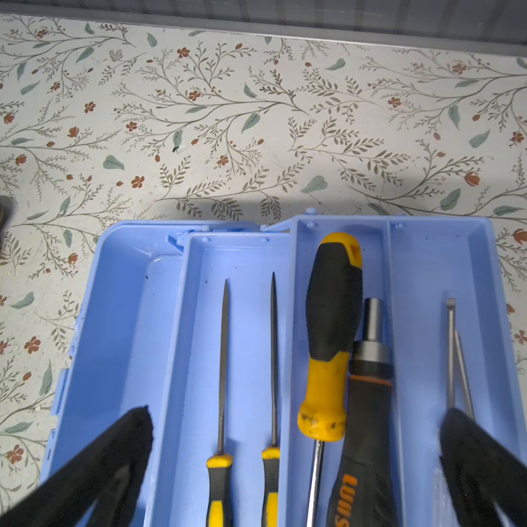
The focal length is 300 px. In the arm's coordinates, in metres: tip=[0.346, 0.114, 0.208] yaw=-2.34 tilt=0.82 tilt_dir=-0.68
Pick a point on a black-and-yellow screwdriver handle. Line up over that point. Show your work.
Black-and-yellow screwdriver handle: pixel (218, 480)
Going straight down, the gripper lands at: (304, 403)
Offset right in the image ~ -0.057 m
Offset up in the image ~ -0.046 m
Image right, in the arm's axes = (cos(yaw), sin(yaw)) = (cos(-2.34), sin(-2.34)) = (-0.696, -0.718)
Image up, in the arm's axes = (-sin(yaw), cos(yaw)) = (0.718, -0.696)
Move = offset right * image right + offset up * image up = -0.057 * (-0.696, -0.718) + (-0.046) * (0.718, -0.696) = (0.007, 0.073) m
New position = tip + move = (0.346, 0.114) + (0.007, 0.073) = (0.353, 0.187) m
Distance to move = sqrt(0.007**2 + 0.073**2) = 0.073 m
Lined up already (within 0.02 m)? 0.073 >= 0.02, so no
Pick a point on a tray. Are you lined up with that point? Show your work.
Tray: pixel (145, 348)
Going straight down, the gripper lands at: (304, 403)
Offset right in the image ~ -0.169 m
Offset up in the image ~ 0.037 m
Image right, in the arm's axes = (cos(yaw), sin(yaw)) = (cos(-2.34), sin(-2.34)) = (-0.696, -0.718)
Image up, in the arm's axes = (-sin(yaw), cos(yaw)) = (0.718, -0.696)
Move = offset right * image right + offset up * image up = -0.169 * (-0.696, -0.718) + 0.037 * (0.718, -0.696) = (0.144, 0.096) m
New position = tip + move = (0.346, 0.114) + (0.144, 0.096) = (0.490, 0.210) m
Distance to move = sqrt(0.144**2 + 0.096**2) = 0.173 m
Lined up (within 0.02 m)? 0.173 >= 0.02, so no
